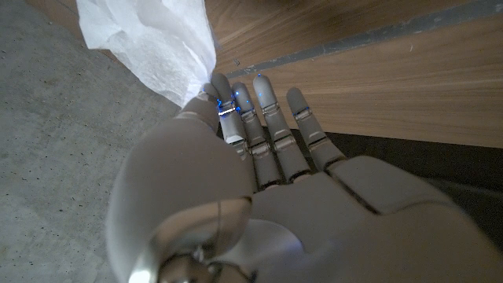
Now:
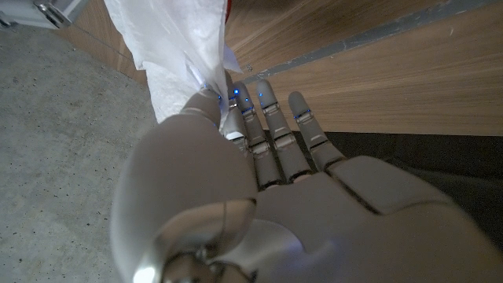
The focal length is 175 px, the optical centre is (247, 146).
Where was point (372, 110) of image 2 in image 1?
[348, 112]
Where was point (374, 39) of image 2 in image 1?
[349, 47]
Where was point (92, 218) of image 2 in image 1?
[65, 204]
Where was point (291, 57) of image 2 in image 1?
[276, 56]
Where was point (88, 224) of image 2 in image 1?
[61, 210]
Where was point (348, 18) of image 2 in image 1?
[327, 25]
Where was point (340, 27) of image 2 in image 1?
[320, 33]
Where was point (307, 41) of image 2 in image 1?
[291, 42]
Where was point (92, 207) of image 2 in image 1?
[66, 192]
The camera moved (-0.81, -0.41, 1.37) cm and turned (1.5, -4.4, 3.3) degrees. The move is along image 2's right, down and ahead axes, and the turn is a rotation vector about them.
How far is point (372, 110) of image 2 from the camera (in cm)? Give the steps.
In image 1: (348, 112)
Lens distortion: small
Without the rotation = (348, 112) rotated by (-1.5, 4.4, -3.3) degrees = (364, 109)
Parallax in x = 364 - 372 = -8 px, too small to triangulate
Depth by eye: about 34.2 cm
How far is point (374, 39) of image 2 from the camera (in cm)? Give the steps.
In image 1: (349, 47)
Lens distortion: small, but non-square pixels can throw off triangulation
Depth by eye: about 21.7 cm
